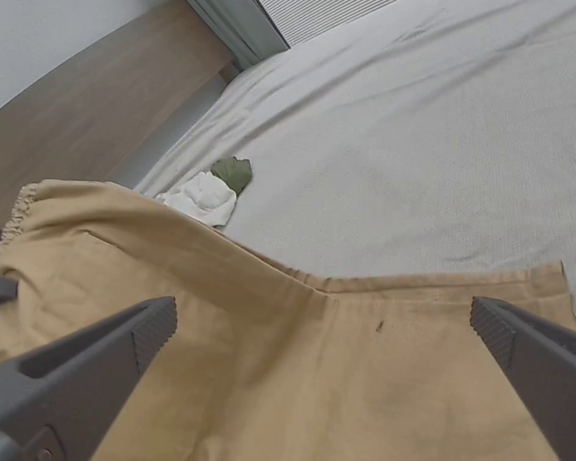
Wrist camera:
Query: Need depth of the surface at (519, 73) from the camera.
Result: The range from the camera to the surface at (519, 73) is 28.6 cm.
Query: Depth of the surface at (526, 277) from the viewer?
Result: Relative to the camera, the surface at (526, 277) sits at a depth of 17.9 cm.
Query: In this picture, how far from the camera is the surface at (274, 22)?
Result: The surface at (274, 22) lies at roughly 120.3 cm from the camera.
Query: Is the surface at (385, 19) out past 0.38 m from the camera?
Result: yes
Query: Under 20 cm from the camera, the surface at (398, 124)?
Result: no
